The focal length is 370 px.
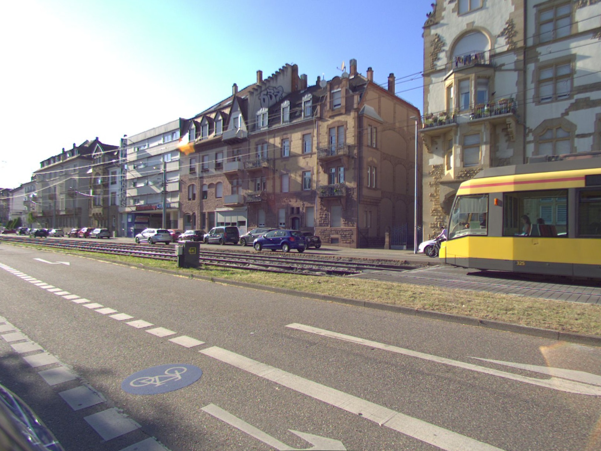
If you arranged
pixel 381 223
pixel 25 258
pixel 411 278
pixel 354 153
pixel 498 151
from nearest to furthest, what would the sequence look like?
pixel 411 278 → pixel 25 258 → pixel 498 151 → pixel 354 153 → pixel 381 223

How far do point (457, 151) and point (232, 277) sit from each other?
19.8 meters

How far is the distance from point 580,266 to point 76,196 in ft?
288

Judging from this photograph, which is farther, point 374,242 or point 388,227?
point 374,242

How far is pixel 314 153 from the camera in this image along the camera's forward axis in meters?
34.8

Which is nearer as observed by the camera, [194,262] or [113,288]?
[113,288]

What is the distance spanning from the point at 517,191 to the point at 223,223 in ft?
122

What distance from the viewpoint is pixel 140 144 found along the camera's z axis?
59731 mm

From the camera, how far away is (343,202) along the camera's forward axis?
31.9 meters

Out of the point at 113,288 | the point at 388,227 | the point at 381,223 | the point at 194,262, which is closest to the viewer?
the point at 113,288

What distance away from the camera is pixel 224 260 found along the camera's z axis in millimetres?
19145

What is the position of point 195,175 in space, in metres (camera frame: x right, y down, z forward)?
(-13.45, -6.24, 48.60)

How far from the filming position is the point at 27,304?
7.66 meters

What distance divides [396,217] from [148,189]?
38.3 metres

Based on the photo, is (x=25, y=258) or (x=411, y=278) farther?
(x=25, y=258)

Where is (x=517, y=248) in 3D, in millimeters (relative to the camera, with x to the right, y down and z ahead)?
(6137, 641, 10324)

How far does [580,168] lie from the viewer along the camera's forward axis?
9.40 meters

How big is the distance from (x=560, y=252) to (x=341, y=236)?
22.8 m

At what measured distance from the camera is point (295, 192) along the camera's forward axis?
3639cm

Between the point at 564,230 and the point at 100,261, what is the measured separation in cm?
1738

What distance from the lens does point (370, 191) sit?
32.2 metres

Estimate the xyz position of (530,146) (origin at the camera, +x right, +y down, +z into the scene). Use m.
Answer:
(14.24, -4.80, 22.56)

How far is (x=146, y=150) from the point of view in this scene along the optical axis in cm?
5784
